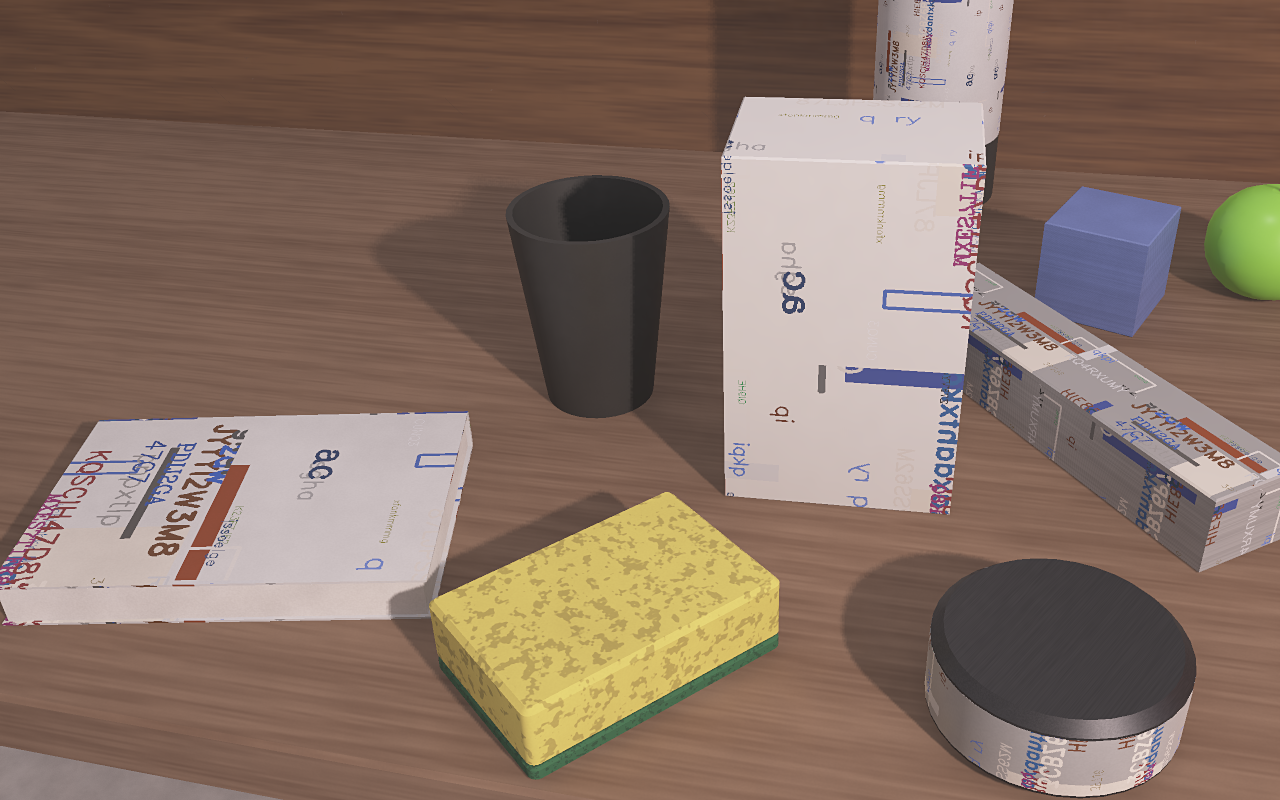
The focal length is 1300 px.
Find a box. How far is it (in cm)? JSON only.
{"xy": [848, 297], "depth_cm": 49.7}
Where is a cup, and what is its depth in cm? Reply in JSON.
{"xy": [593, 287], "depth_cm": 56.9}
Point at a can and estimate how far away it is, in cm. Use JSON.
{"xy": [1058, 677], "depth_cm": 41.6}
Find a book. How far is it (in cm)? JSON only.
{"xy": [245, 521], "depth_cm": 53.0}
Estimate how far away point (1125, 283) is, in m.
0.64
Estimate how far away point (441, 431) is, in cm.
57.8
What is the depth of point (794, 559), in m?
0.52
